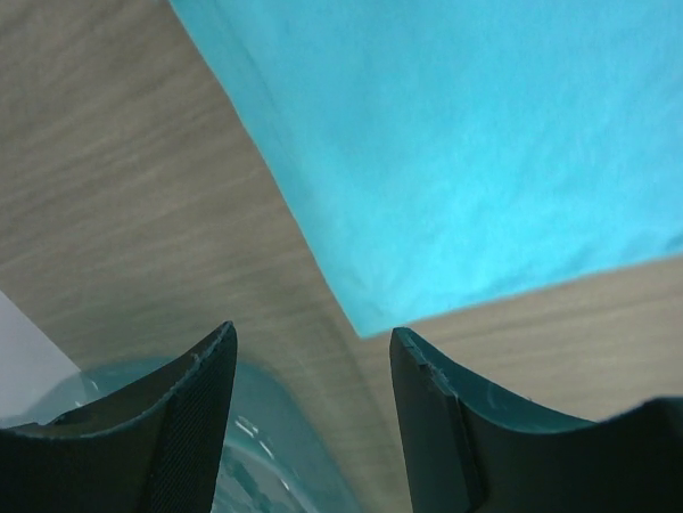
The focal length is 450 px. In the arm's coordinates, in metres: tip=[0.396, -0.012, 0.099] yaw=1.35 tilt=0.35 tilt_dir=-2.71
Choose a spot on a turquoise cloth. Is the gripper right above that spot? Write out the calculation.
Turquoise cloth: at (468, 153)
Spot straight below the gripper: (355, 216)
Error right in the image ≈ 0.047 m
Error up in the image ≈ 0.036 m
Image right, in the arm's axes = (cos(yaw), sin(yaw)) = (cos(1.35), sin(1.35)) = (0.219, 0.976)
Image up, in the arm's axes = (-sin(yaw), cos(yaw)) = (-0.976, 0.219)
Move = error right × image right + error up × image up = 0.047 × (0.219, 0.976) + 0.036 × (-0.976, 0.219) = (-0.025, 0.054) m
Goal = tip + move = (0.396, -0.012) + (-0.025, 0.054) = (0.371, 0.042) m
Length of the move = √((-0.025)² + 0.054²) = 0.060 m
Lined up (within 0.02 m)? 0.060 ≥ 0.02, so no
